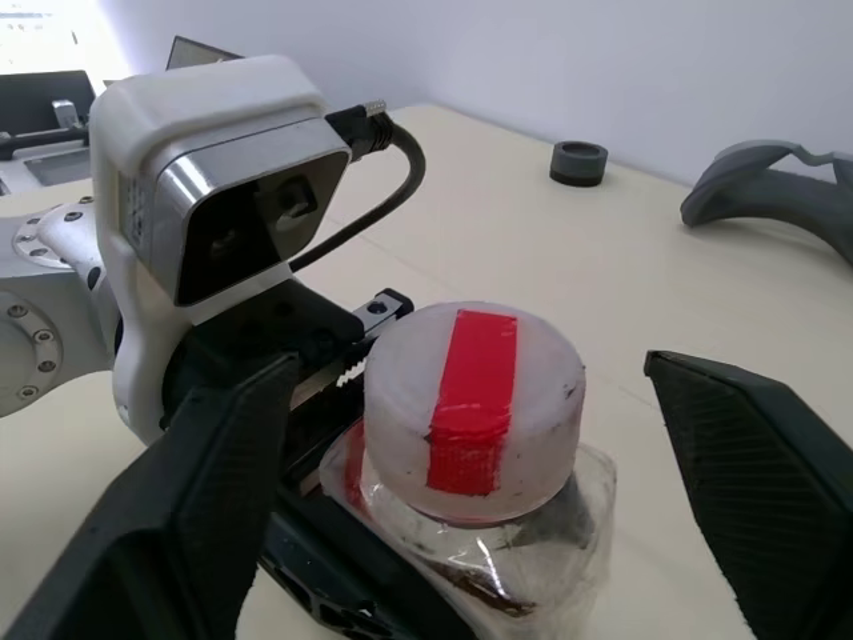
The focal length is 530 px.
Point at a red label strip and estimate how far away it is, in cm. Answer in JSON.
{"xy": [472, 414], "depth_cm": 8.9}
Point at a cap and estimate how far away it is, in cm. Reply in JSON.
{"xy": [475, 386], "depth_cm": 9.2}
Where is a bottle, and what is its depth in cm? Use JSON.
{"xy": [463, 467], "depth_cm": 8.8}
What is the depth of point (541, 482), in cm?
9.0
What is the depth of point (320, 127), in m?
0.115
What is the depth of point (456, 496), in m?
0.089
